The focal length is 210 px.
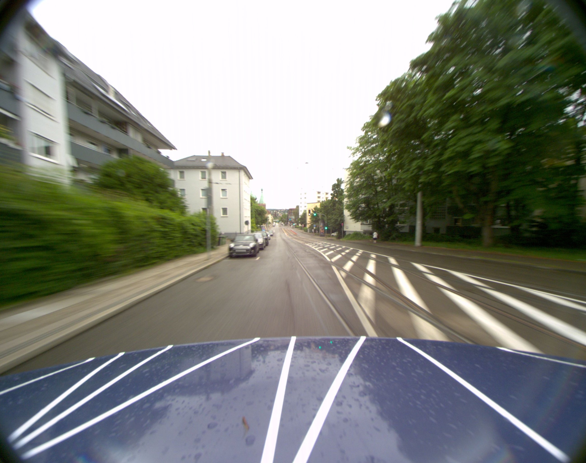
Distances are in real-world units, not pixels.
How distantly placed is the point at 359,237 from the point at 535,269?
26738 millimetres

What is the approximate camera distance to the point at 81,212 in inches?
214

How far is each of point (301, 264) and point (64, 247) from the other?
797 centimetres

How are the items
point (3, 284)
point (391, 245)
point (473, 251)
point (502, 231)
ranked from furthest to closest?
point (502, 231), point (391, 245), point (473, 251), point (3, 284)

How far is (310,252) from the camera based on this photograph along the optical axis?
53.2 feet

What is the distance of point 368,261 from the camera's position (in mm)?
11088

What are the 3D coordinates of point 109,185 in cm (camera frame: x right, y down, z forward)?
(-1192, -309, 1327)

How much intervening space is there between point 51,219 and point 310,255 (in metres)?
11.4

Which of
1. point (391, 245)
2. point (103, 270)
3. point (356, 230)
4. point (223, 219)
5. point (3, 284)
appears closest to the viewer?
point (3, 284)

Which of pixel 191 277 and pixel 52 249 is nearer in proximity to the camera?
pixel 52 249

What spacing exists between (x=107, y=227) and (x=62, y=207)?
1.45m

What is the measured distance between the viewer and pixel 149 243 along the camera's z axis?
28.9 ft

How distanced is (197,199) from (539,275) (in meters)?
39.5

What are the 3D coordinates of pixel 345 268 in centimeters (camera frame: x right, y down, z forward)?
(227, 152, 902)

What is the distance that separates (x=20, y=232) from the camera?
419 centimetres

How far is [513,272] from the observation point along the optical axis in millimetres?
8641

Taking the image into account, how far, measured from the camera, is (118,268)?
269 inches

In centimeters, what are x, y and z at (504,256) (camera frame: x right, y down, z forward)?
(1247, 136, 1221)

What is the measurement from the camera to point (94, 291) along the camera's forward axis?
5.51m

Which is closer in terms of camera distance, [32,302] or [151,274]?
[32,302]

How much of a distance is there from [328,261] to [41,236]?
1014cm

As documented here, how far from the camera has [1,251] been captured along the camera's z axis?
3929 millimetres

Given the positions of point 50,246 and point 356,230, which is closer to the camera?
point 50,246
